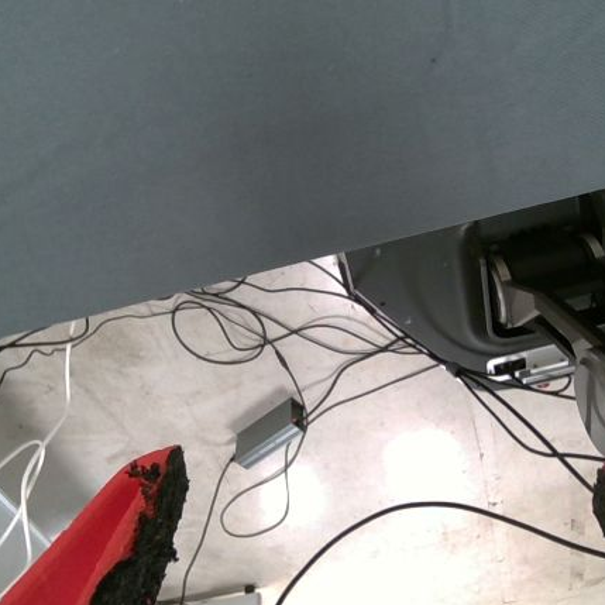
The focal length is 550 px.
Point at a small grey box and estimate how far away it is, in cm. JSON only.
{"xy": [282, 423], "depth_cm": 152.3}
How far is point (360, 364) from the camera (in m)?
1.52
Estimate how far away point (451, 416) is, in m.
1.69
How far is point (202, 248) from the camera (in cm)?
23.1
